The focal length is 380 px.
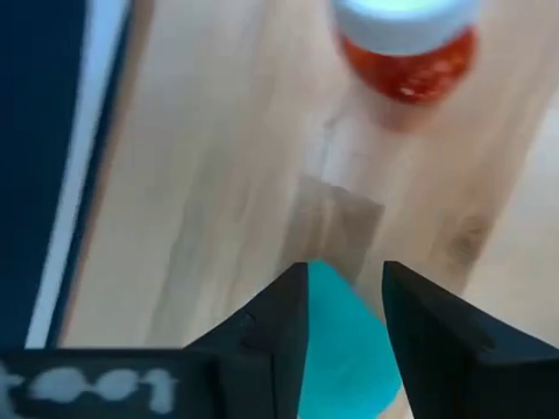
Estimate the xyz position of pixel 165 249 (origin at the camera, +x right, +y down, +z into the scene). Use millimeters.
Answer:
(-55, 20, 192)

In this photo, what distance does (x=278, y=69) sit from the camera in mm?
167

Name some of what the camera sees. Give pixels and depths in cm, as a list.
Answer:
- roll (340, 342): 13.5 cm

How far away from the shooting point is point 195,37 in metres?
0.18

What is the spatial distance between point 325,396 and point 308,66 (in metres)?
0.13

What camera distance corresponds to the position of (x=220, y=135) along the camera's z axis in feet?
0.58

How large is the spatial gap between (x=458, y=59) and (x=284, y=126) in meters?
0.09

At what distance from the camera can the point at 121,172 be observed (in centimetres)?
19.4

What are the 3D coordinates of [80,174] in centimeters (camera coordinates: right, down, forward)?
(-9.3, -1.7, 18.7)

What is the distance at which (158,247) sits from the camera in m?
0.19

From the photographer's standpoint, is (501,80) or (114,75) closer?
(501,80)

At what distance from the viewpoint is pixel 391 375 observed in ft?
0.44

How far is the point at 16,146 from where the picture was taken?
0.15m

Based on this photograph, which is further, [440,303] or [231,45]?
[231,45]

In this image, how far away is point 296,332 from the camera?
3.02 inches

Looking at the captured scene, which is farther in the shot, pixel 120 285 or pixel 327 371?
pixel 120 285

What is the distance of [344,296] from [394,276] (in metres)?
0.05

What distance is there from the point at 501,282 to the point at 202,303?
13.7 cm
